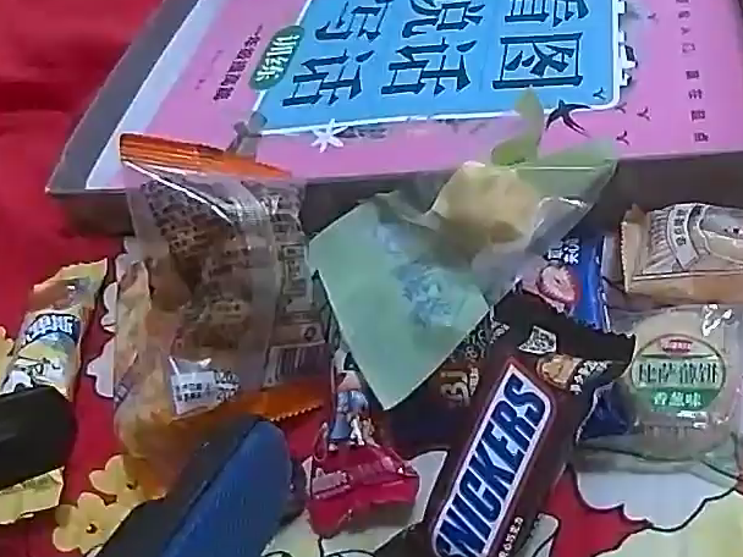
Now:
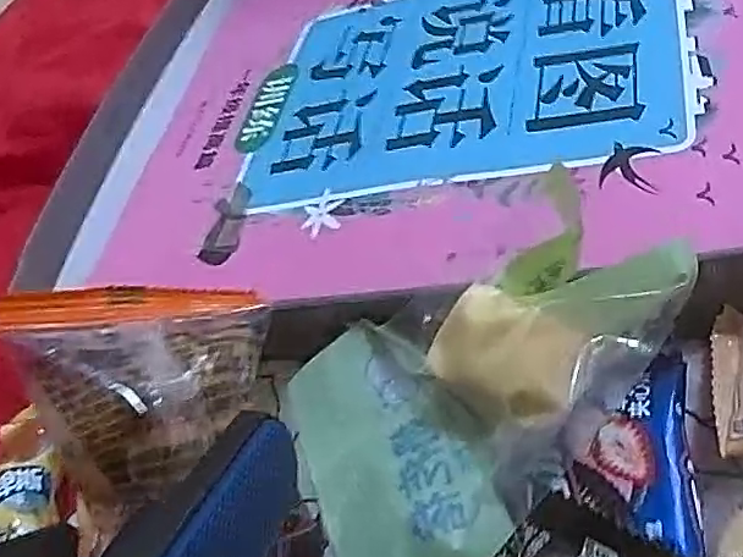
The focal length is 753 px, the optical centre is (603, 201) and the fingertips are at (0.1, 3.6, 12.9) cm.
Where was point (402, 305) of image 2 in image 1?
[407, 182]
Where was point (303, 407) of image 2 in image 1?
[322, 259]
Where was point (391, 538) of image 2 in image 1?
[396, 329]
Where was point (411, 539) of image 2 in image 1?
[412, 326]
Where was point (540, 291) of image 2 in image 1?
[514, 164]
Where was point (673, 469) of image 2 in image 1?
[592, 296]
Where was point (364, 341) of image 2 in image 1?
[374, 214]
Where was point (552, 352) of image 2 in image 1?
[519, 204]
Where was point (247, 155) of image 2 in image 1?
[261, 91]
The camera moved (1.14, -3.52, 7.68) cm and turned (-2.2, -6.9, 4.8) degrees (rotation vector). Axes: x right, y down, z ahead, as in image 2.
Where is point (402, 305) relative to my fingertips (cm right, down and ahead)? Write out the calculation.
Match in image 1: (407, 182)
Lens distortion: small
Without the rotation = (407, 182) rotated by (2.2, 6.9, -4.8) degrees = (499, 166)
Disparity in y = 166 - 305 = -139 px
Pixels from centre = 166 - 201 = -35 px
Depth = (focal length * move down - pixels from centre * move ahead) / disparity = (753 * (-3.52) - (-35) * 7.68) / (-139) = (-2650.56 - (-268.8)) / (-139) = -2381.76 / (-139) = 17.1 cm
Right of the camera = (x - centre x) * depth / focal length = (402 - 603) * 17.1 / 753 = -4.6 cm
Down from the camera = (y - centre y) * depth / focal length = (305 - 201) * 17.1 / 753 = 2.4 cm
From the fingertips = (right, down, depth) - fingertips = (-4.6, 2.4, 17.1) - (0.1, 3.6, 12.9) = (-4.7, -1.2, 4.2) cm
Would the fingertips close on that exact spot? no
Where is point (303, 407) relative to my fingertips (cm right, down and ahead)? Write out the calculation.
Match in image 1: (322, 259)
Lens distortion: too large to triangulate
Depth by eye: about 17.0 cm
Right of the camera: about -7.4 cm
Down from the camera: about 5.1 cm
From the fingertips = (right, down, depth) - fingertips = (-7.4, 5.1, 17.0) - (0.1, 3.6, 12.9) = (-7.5, 1.5, 4.1) cm
Would the fingertips close on that exact spot? no
